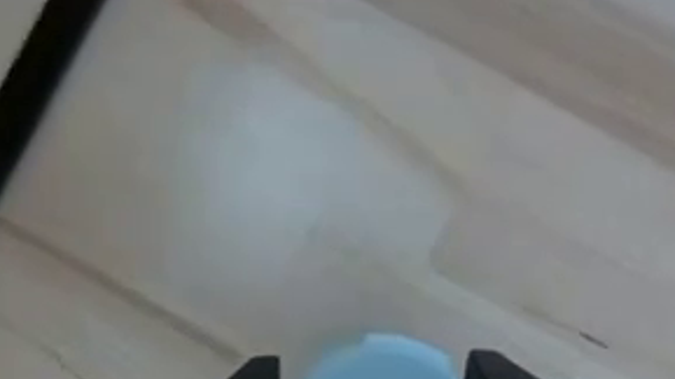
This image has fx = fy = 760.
Prompt: Does the spot at (x=82, y=24) lie beyond 70 mm of the camera? (Y/N)
Response: Y.

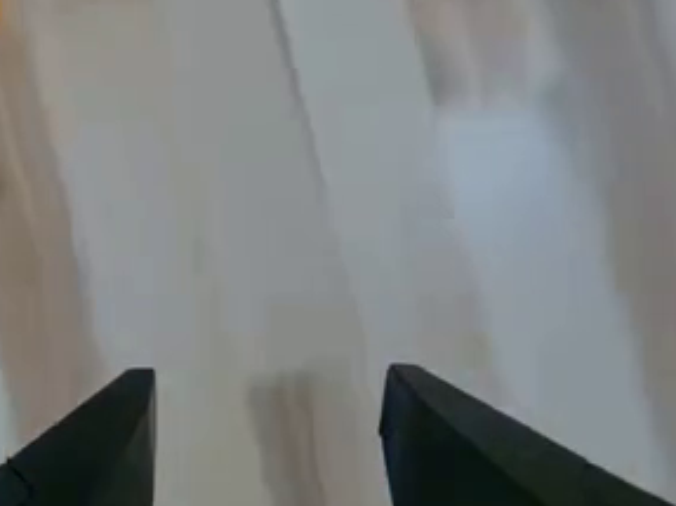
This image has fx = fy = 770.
Prompt: Does the spot at (x=545, y=328) lie beyond 100 mm of the camera? (Y/N)
Response: Y.

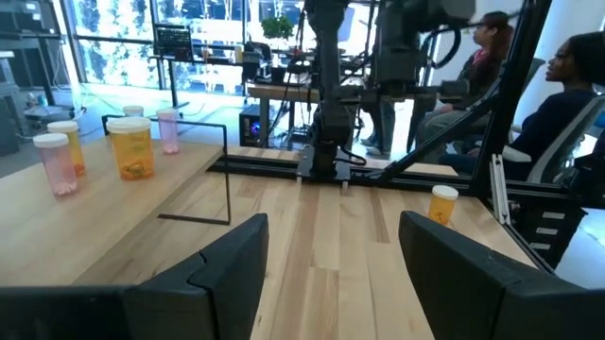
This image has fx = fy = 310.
Prompt: Does the table @ (x=378, y=217) lie beyond 400 mm of the camera? (Y/N)
Response: Y.

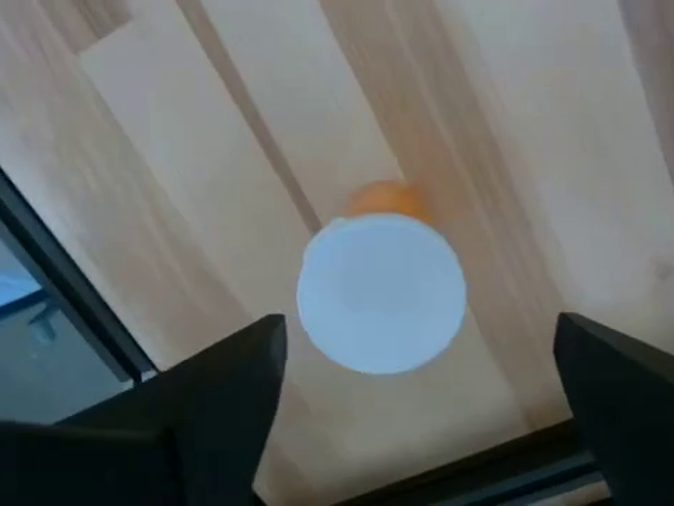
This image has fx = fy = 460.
Prompt: Does the white cap @ (x=382, y=297) lie beyond 80 mm of the camera? (Y/N)
Response: Y.

